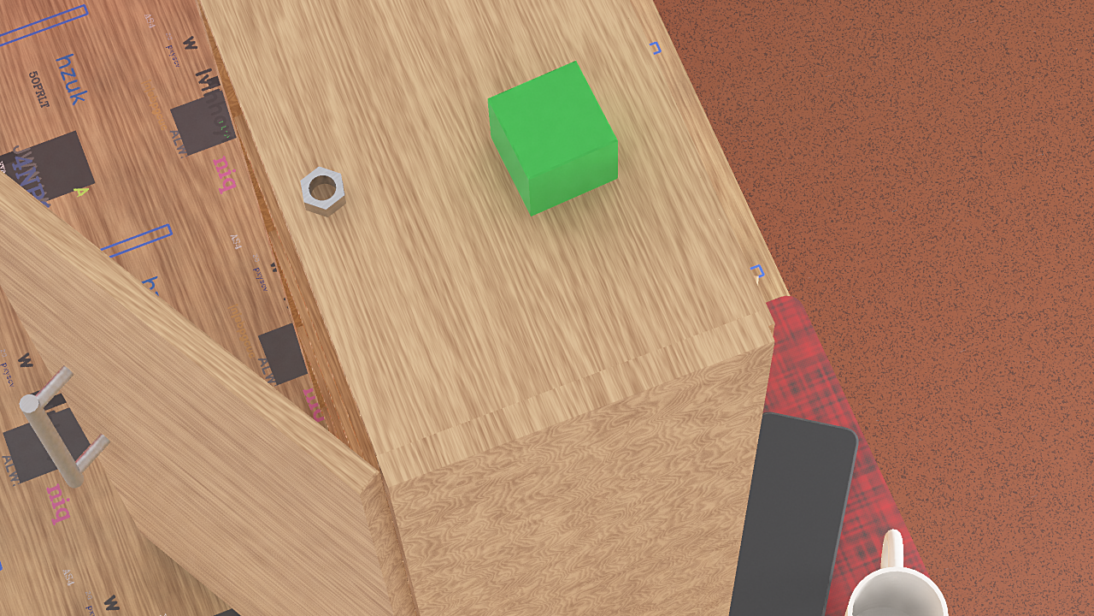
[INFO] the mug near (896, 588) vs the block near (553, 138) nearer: the block
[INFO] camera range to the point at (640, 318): 4 feet
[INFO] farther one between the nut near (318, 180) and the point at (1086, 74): the point at (1086, 74)
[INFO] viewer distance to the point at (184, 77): 7 feet
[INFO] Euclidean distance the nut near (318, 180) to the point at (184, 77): 3 feet
